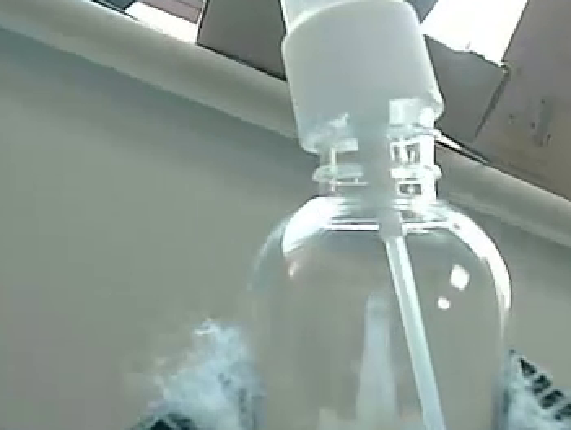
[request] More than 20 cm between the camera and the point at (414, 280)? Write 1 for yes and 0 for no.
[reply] 0
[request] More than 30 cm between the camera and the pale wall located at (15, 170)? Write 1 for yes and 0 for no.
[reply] 1
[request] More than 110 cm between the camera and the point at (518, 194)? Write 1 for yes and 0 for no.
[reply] 0
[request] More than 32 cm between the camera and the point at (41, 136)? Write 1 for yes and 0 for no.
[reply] 1
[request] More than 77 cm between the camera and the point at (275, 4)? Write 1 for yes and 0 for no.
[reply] 0
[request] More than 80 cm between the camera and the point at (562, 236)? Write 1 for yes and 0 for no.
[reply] 0
